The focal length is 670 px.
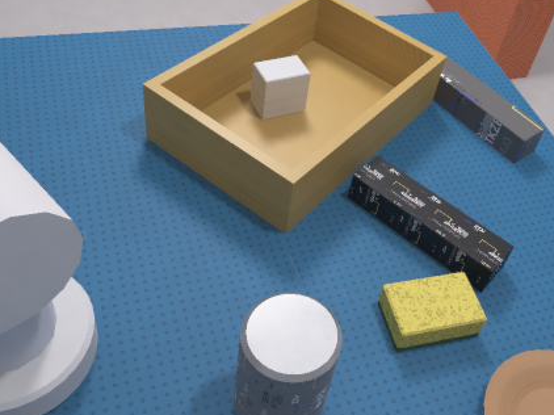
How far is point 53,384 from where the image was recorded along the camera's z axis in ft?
1.754

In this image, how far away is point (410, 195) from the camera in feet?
2.277

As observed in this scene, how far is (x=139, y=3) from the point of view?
2.031m

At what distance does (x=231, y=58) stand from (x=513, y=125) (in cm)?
34.5

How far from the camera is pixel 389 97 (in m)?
0.736

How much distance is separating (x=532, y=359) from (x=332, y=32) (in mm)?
496

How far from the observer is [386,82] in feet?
2.860

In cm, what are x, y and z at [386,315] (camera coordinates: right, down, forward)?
(10.2, 10.1, 62.2)

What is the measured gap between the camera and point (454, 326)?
60.0cm

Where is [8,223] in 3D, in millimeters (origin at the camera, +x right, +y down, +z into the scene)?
(-154, 9, 410)

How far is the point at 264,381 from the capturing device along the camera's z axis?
477 millimetres

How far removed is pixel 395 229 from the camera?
703 millimetres

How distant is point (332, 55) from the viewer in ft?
2.949

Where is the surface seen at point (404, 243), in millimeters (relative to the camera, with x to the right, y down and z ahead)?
(135, 38, 697)

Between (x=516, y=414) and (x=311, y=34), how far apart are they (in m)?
0.556
